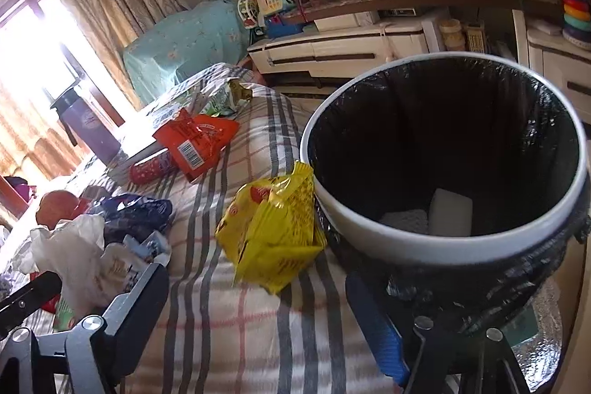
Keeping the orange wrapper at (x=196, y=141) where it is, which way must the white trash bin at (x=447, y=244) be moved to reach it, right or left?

left

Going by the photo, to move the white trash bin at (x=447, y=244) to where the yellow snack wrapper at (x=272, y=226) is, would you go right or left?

left

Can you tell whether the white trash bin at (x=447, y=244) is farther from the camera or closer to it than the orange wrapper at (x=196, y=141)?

closer

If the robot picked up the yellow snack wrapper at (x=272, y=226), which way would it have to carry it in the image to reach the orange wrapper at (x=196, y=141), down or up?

up

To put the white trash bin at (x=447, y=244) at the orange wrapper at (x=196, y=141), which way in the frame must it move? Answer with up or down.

up

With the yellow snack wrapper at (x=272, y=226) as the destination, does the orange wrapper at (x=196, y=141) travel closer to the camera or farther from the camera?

closer

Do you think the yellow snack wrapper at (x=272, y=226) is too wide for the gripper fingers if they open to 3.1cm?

Yes.

